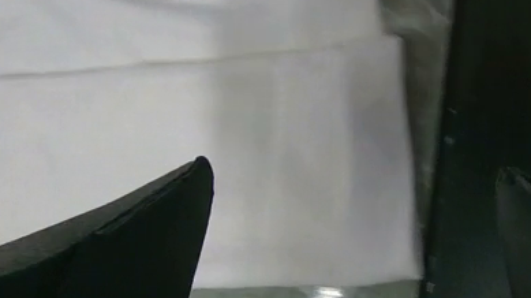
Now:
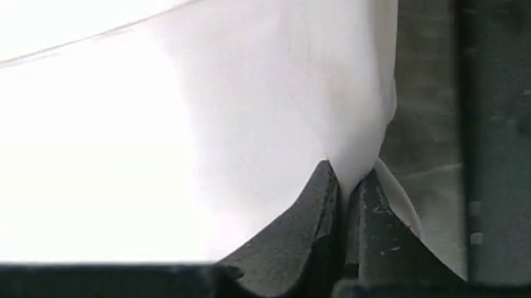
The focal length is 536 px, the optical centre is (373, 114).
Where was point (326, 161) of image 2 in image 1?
moved
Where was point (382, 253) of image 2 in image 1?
on the gripper
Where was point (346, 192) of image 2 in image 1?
on the gripper
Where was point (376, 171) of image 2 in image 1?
on the gripper
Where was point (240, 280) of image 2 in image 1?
on the gripper
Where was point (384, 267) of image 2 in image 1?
on the gripper
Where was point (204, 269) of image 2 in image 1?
on the gripper
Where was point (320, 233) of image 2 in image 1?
on the gripper
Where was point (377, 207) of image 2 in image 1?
on the gripper
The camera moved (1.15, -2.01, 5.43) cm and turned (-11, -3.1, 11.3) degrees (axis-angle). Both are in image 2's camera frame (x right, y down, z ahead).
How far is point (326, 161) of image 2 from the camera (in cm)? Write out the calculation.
Same point in image 1: it moved, so can't triangulate
Estimated depth ≈ 14.6 cm
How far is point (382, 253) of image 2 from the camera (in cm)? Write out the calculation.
Same point in image 1: it moves with the camera, so can't triangulate
Estimated depth ≈ 8.6 cm
